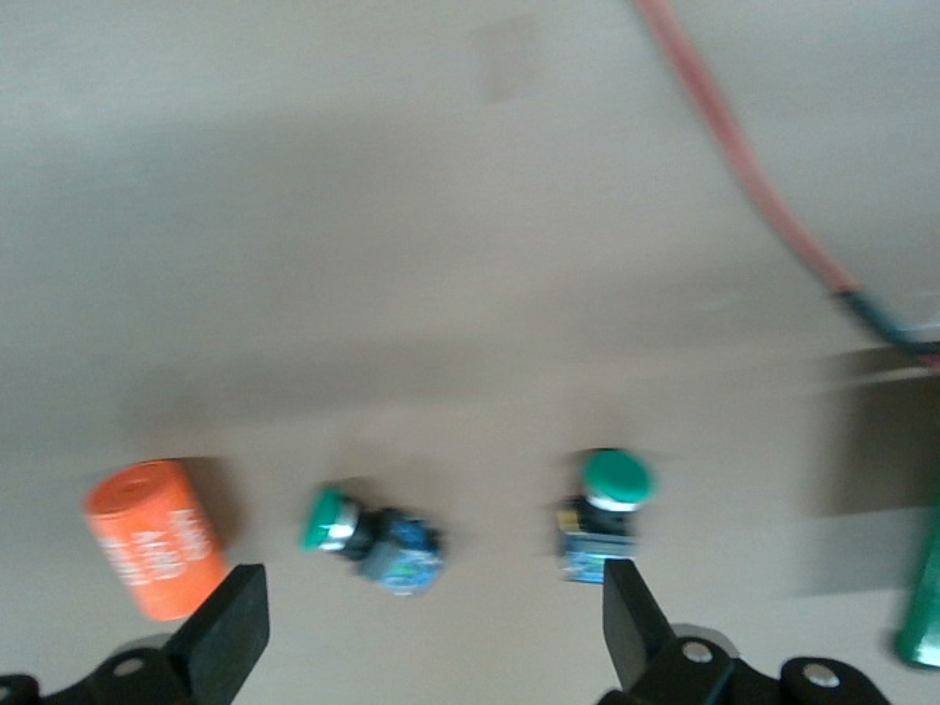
Which way, and how far, should the hand shift sideways to be centered on the green cap at (619, 478)?
(A) right by 8.9 cm
(B) left by 8.9 cm
Answer: A
i need the depth for the green cap at (619, 478)
(A) 31.0 cm
(B) 57.5 cm
Answer: A
